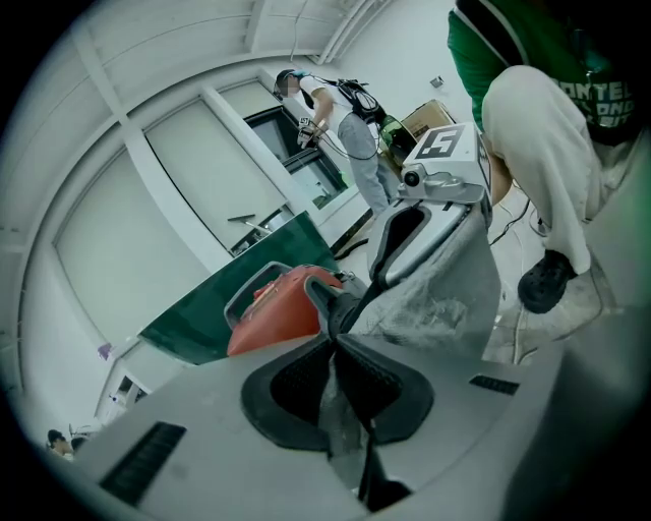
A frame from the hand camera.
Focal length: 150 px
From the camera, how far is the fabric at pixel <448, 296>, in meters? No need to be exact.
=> Roughly 0.11 meters from the viewpoint.
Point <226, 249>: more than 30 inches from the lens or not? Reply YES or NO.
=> YES
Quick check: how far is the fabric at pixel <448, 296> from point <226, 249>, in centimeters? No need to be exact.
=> Around 157 centimeters.
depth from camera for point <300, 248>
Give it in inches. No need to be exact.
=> 33 inches.
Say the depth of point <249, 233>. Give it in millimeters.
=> Its depth is about 1390 millimeters.
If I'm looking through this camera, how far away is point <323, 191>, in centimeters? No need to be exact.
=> It's 196 centimeters away.
